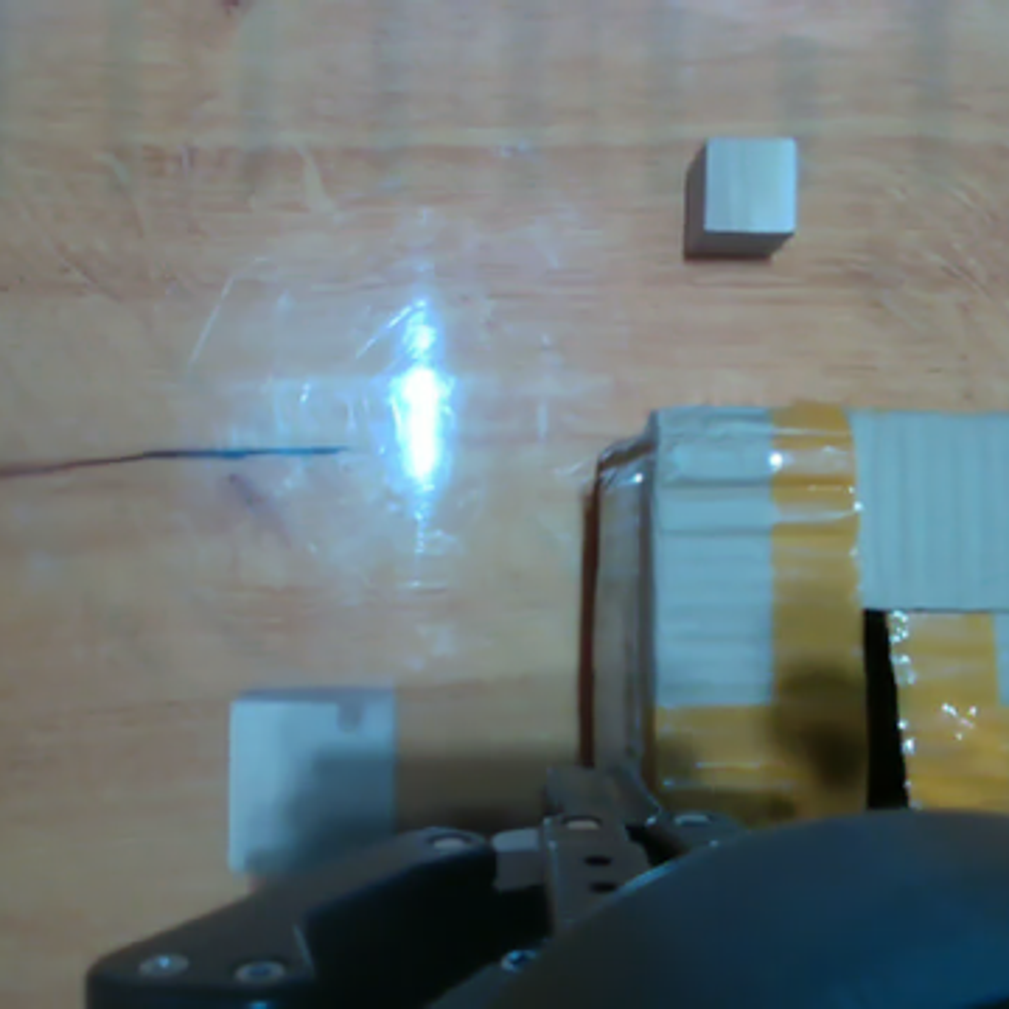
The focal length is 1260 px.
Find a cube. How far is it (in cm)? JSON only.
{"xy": [744, 166], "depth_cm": 39.8}
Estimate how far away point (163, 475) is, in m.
0.425
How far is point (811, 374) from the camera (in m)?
0.426
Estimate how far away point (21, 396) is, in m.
0.426
